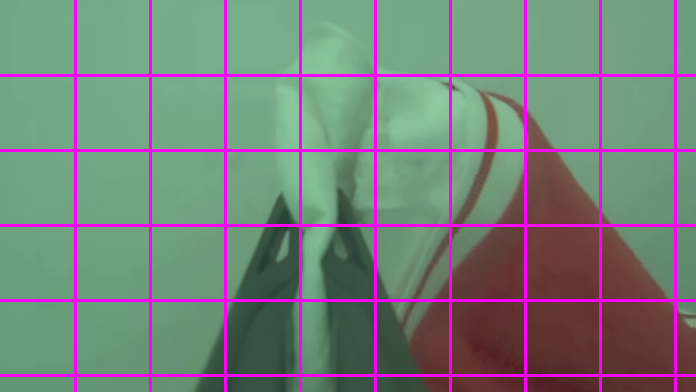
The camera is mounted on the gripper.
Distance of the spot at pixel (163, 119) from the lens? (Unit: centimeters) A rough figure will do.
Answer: 27 cm
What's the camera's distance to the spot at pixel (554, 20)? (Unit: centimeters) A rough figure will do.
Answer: 29 cm
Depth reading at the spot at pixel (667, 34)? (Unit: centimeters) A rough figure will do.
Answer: 30 cm
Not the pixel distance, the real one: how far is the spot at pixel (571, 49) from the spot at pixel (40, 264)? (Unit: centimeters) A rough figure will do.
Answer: 37 cm
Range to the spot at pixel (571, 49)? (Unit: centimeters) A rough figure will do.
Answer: 29 cm
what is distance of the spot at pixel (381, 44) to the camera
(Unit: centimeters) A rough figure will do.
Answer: 28 cm
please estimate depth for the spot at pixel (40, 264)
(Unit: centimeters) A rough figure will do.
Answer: 29 cm
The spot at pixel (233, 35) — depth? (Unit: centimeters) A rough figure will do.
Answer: 26 cm
